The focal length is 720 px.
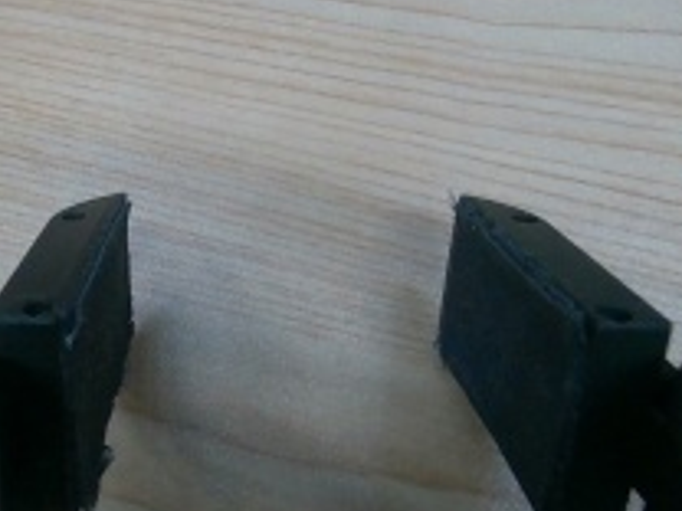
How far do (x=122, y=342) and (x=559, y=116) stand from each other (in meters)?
0.09

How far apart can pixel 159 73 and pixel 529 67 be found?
71mm

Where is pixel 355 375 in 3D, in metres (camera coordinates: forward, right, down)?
(0.109, 0.002, 0.018)

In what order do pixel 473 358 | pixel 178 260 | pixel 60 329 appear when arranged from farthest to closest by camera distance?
pixel 178 260 > pixel 473 358 > pixel 60 329

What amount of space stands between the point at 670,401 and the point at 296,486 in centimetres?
5.2

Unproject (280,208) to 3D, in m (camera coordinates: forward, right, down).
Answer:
(0.121, -0.011, -0.008)

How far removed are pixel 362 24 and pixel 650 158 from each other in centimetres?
5.8

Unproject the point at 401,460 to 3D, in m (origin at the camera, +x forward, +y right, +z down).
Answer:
(0.104, 0.008, 0.029)

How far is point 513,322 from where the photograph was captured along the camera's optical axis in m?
0.08

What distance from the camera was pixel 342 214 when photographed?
0.12 metres

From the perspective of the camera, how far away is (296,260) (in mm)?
117

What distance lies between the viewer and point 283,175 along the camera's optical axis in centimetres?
12.4

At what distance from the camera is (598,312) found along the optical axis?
0.07 metres

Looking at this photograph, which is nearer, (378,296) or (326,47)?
(378,296)

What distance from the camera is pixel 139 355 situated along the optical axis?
0.348ft

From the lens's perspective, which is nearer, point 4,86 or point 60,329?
point 60,329

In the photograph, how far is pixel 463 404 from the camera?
109 millimetres

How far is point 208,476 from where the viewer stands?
99 millimetres

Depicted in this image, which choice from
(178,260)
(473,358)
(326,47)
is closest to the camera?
(473,358)

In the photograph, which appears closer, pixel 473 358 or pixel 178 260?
pixel 473 358

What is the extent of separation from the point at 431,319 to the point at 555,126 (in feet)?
0.15

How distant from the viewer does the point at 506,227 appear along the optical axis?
8.4 cm
